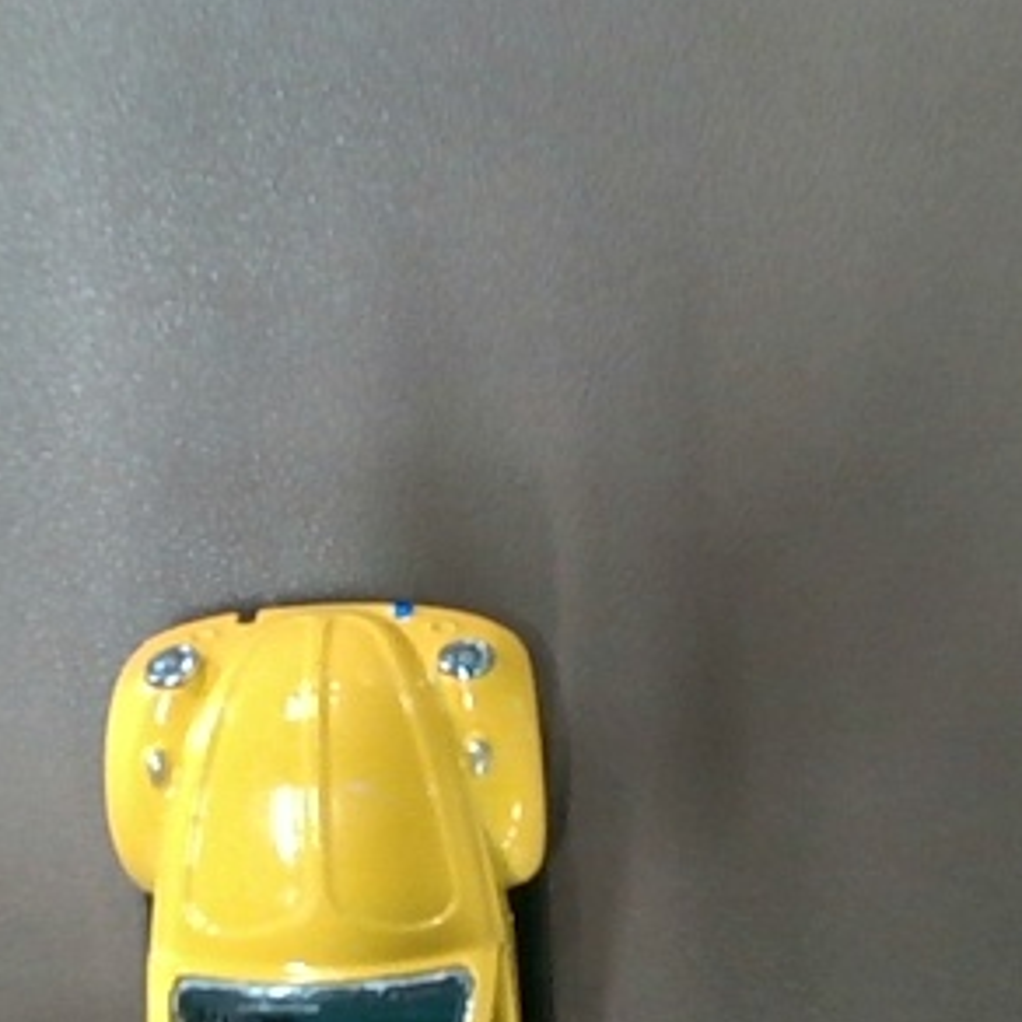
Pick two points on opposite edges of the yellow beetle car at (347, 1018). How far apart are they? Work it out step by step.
True span ≈ 3.7 cm
Edges: (150, 1020), (517, 1017)
Span in pixels = √((517 - 150)² + (1020 - 1017)²) = 367 px
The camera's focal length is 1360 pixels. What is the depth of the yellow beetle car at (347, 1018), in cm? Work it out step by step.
Depth = focal length × true span / span in pixels = 1360 × 3.7 / 367 = 13.7 cm
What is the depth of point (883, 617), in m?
0.15
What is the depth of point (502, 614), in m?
0.15
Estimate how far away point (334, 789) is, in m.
0.14
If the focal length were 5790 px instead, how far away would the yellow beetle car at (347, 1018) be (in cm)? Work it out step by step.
Depth = focal length × true span / span in pixels = 5790 × 3.7 / 367 = 58.4 cm
